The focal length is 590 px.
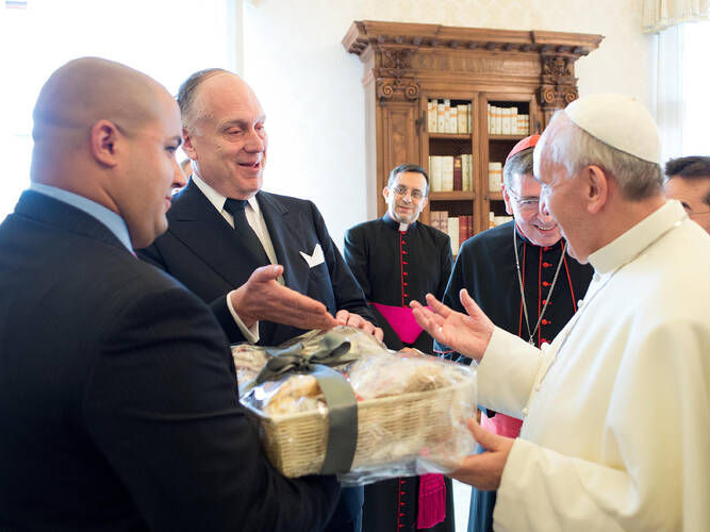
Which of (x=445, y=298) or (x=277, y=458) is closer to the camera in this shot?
(x=277, y=458)

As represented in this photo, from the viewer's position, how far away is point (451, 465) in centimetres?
114

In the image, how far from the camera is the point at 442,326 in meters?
1.91

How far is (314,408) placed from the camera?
3.29 ft

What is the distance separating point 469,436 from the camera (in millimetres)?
1183

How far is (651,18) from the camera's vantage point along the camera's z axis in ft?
21.3

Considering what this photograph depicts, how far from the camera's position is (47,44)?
4589 millimetres

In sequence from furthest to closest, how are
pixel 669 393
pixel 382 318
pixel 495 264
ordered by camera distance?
pixel 382 318 → pixel 495 264 → pixel 669 393

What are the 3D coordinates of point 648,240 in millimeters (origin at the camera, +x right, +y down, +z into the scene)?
(708, -60, 1417)

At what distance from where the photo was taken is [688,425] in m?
1.18

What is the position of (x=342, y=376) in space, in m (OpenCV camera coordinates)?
(-0.02, 0.20, 1.08)

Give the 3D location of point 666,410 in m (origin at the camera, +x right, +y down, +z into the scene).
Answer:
(0.64, 0.30, 1.21)

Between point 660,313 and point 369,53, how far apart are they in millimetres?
4826

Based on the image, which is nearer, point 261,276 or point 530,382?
point 261,276

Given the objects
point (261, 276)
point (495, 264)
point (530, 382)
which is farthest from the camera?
point (495, 264)

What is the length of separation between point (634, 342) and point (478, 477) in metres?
0.45

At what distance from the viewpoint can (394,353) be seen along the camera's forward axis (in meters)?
1.33

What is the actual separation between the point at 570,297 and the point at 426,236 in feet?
7.35

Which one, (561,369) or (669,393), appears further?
(561,369)

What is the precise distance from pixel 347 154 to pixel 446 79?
3.93 ft

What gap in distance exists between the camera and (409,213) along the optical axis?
15.5ft

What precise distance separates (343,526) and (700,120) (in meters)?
6.72

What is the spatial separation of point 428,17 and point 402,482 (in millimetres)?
4732
